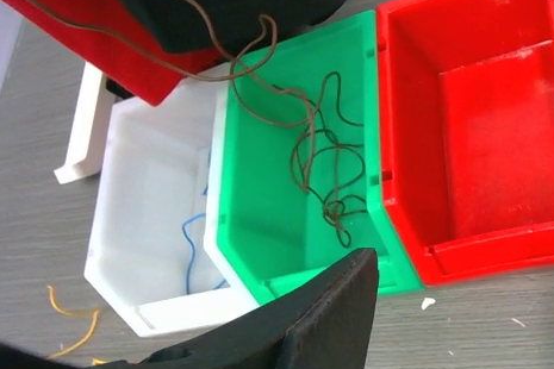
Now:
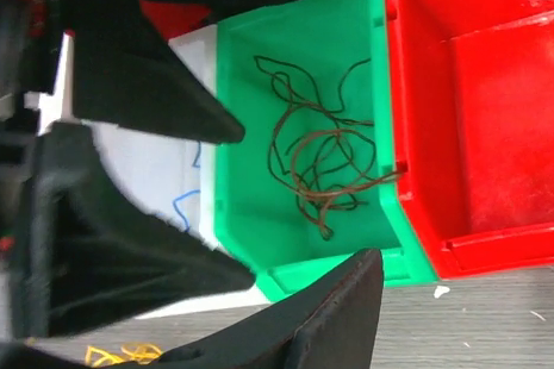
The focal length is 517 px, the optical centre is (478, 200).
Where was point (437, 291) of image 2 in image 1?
[424, 302]
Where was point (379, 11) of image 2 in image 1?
[371, 44]
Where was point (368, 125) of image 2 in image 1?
[361, 145]
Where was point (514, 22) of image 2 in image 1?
[495, 57]
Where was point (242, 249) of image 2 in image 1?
[241, 260]
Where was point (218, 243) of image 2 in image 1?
[220, 255]
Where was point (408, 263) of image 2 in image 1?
[394, 270]
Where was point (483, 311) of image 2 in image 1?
[466, 320]
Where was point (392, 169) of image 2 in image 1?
[378, 178]
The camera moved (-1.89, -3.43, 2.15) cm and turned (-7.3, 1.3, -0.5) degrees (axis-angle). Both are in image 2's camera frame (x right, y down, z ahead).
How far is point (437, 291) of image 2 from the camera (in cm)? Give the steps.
In image 1: (424, 302)
Lens distortion: small
With the camera's turn undone = (424, 302) rotated by (7.3, -1.3, 0.5) degrees = (413, 235)
Parallax in y = 235 - 291 = -56 px
Pixels from centre = 235 - 200 = 35 px
Depth = (focal length × move down - pixels from centre × move ahead) / parallax = (517 × (-3.43) - 35 × 2.15) / (-56) = (-1773.31 - 75.25) / (-56) = -1848.56 / (-56) = 33.0 cm
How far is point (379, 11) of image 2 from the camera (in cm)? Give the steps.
In image 1: (371, 44)
Lens distortion: small
With the camera's turn undone = (371, 44) rotated by (7.3, -1.3, 0.5) degrees = (355, -33)
Parallax in y = -33 - 11 = -44 px
Pixels from centre = -33 - 200 = -233 px
Depth = (focal length × move down - pixels from centre × move ahead) / parallax = (517 × (-3.43) - (-233) × 2.15) / (-44) = (-1773.31 - (-500.95)) / (-44) = -1272.36 / (-44) = 28.9 cm
